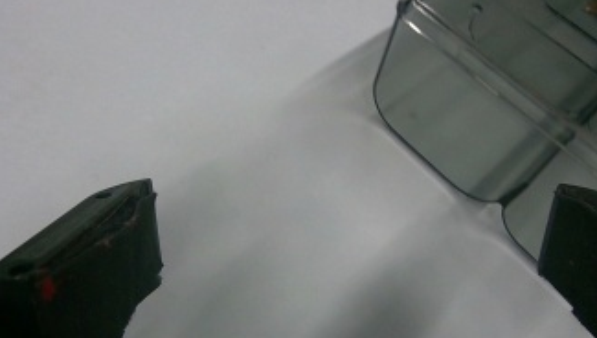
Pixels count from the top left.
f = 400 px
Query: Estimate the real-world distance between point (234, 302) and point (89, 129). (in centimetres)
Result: 7.9 centimeters
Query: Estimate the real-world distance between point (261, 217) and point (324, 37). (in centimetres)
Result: 8.6 centimeters
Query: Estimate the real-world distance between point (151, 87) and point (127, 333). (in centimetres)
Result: 8.7 centimeters
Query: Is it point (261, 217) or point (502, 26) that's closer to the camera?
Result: point (261, 217)
